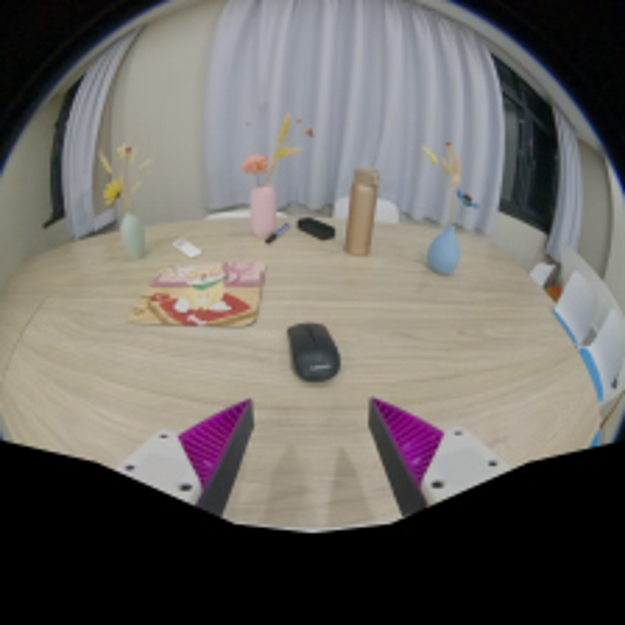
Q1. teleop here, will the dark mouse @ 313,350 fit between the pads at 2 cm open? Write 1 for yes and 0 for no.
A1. 0

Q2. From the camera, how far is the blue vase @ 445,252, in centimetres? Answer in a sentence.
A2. From where the picture was taken, the blue vase @ 445,252 is about 50.6 cm away.

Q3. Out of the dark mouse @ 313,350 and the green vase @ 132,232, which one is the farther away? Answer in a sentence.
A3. Of the dark mouse @ 313,350 and the green vase @ 132,232, the more remote from the camera is the green vase.

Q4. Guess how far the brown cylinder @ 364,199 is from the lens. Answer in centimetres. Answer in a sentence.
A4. From the viewpoint of this photo, the brown cylinder @ 364,199 is 50.0 cm away.

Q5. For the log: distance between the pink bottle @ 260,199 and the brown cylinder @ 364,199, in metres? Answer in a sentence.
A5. The pink bottle @ 260,199 and the brown cylinder @ 364,199 are 0.261 m apart.

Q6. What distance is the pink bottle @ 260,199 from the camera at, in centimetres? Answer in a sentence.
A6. The camera is separated from the pink bottle @ 260,199 by 57.2 cm.

